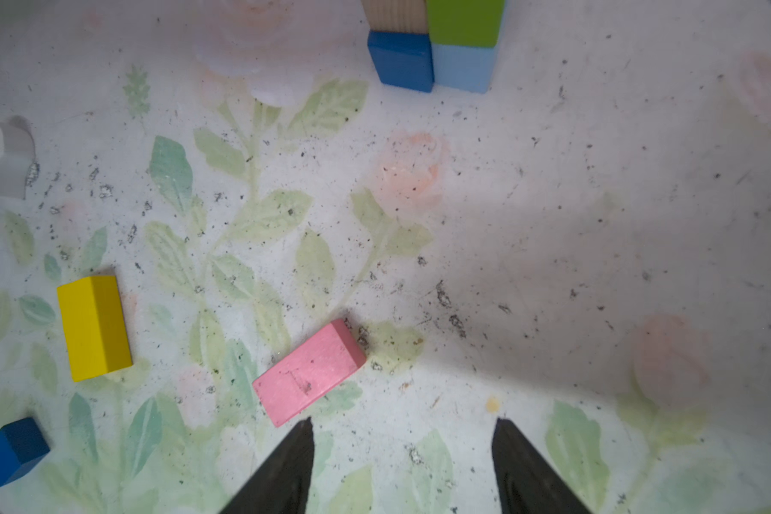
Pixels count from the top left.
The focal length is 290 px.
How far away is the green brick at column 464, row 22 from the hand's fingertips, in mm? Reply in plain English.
From the fingertips, the distance to the green brick at column 464, row 22 comes to 150 millimetres.
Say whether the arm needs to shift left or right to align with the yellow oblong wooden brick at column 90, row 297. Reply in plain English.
To grasp the yellow oblong wooden brick at column 90, row 297, the jaws have to slide left.
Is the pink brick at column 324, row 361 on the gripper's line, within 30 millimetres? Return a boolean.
False
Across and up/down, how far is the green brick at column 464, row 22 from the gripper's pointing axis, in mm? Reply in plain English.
The sideways and vertical offset from the gripper's axis to the green brick at column 464, row 22 is 27 millimetres right and 120 millimetres up.
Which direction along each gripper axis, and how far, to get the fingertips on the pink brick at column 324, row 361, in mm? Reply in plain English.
The hand-frame displacement from the fingertips to the pink brick at column 324, row 361 is 42 millimetres left, 25 millimetres down and 59 millimetres forward.
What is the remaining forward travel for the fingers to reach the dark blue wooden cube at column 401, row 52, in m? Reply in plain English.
The gripper's remaining advance to be level with the dark blue wooden cube at column 401, row 52 is 0.105 metres.
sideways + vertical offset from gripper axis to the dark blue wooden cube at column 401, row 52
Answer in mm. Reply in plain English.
To center the dark blue wooden cube at column 401, row 52 on the tool axis, the gripper moves 1 millimetre to the right and 113 millimetres up.
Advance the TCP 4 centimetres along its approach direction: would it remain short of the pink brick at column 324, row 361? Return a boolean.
True
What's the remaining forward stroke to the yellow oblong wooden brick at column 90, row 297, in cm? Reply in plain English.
The approach depth from the fingertips to the yellow oblong wooden brick at column 90, row 297 is about 9.9 centimetres.
